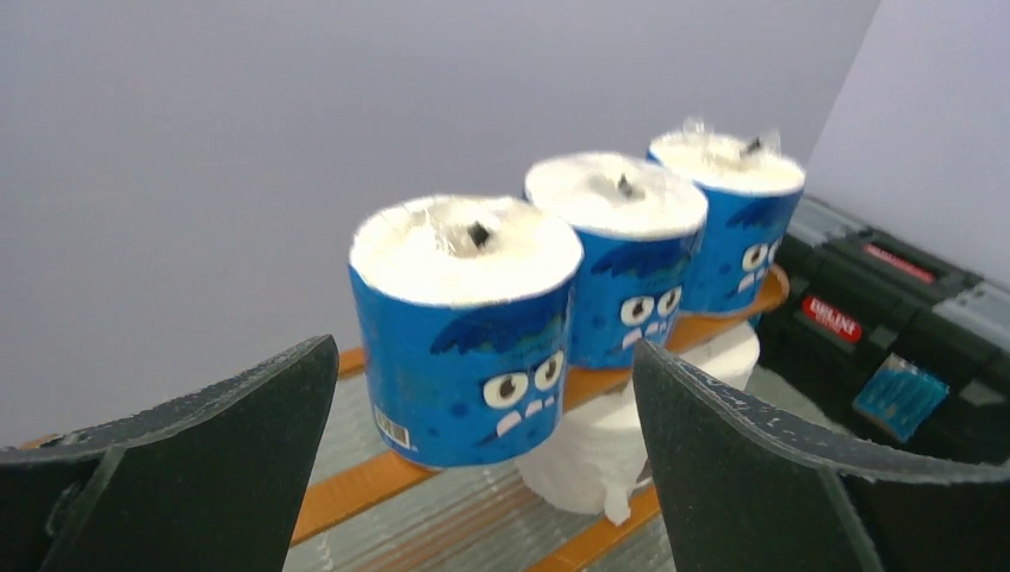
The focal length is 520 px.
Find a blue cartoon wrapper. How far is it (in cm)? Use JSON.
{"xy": [465, 261], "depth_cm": 22.7}
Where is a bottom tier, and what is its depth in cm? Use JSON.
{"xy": [468, 523], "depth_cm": 54.4}
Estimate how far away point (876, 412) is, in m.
0.623
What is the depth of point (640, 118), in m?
0.647
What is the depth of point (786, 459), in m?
0.069
